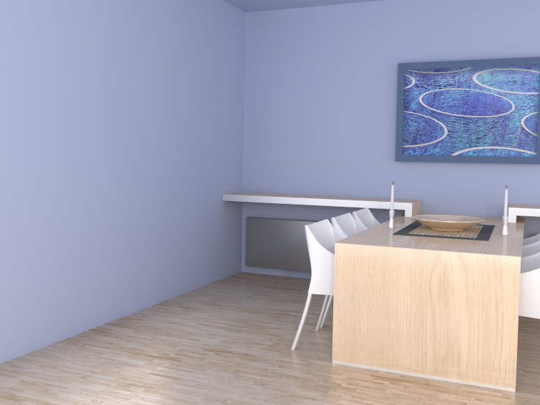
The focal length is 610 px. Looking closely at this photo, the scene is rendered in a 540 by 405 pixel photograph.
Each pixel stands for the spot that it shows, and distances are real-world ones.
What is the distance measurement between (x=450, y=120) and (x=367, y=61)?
0.97m

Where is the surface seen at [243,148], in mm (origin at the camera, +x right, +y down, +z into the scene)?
(-281, -566, 6367)

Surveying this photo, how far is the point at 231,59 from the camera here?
602cm

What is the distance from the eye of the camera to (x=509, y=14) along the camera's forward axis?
5322 mm

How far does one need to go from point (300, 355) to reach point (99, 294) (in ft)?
4.95

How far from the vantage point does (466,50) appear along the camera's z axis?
5.47 meters

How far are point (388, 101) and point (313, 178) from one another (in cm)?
104

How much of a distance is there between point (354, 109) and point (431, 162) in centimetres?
89

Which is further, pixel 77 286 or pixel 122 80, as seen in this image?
pixel 122 80

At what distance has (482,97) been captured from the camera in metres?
5.38

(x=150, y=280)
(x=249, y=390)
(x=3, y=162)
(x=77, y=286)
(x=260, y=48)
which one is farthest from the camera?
(x=260, y=48)

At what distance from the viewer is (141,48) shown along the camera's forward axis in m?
4.62

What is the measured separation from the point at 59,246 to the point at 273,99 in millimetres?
3000

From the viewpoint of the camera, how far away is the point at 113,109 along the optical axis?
4340mm

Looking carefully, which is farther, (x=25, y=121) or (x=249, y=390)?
(x=25, y=121)

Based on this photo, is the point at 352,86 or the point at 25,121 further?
the point at 352,86

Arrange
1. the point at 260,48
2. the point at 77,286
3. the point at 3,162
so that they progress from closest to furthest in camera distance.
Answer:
the point at 3,162
the point at 77,286
the point at 260,48

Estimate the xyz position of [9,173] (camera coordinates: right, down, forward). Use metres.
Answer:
(-1.50, -0.17, 3.49)

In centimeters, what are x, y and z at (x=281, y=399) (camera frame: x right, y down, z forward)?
(5, 99, 311)

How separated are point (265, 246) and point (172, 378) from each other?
2996 mm

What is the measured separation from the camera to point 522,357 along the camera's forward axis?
12.7 ft

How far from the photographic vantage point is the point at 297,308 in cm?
496

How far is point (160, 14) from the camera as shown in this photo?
484 centimetres
